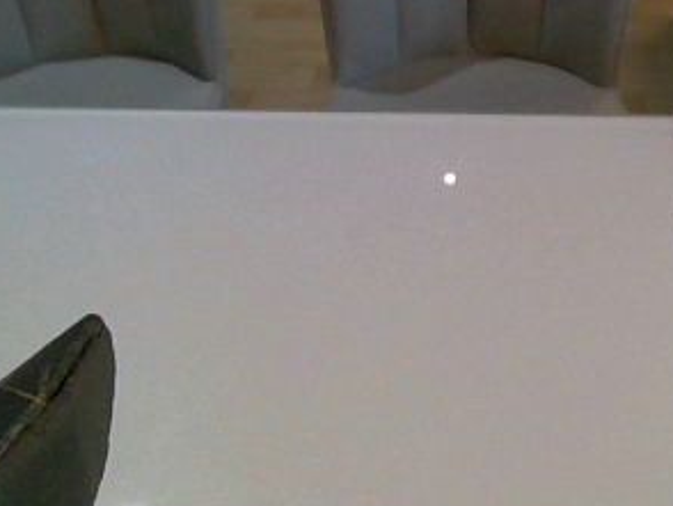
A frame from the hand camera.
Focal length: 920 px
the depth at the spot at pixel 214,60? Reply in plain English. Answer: The spot at pixel 214,60 sits 1.450 metres from the camera.
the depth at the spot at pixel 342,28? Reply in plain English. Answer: The spot at pixel 342,28 sits 1.354 metres from the camera.
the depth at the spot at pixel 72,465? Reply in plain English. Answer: The spot at pixel 72,465 sits 0.094 metres from the camera.
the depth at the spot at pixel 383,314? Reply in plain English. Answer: The spot at pixel 383,314 sits 0.624 metres from the camera.
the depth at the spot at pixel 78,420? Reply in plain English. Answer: The spot at pixel 78,420 sits 0.095 metres from the camera.
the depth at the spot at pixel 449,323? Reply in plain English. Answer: The spot at pixel 449,323 sits 0.614 metres from the camera.
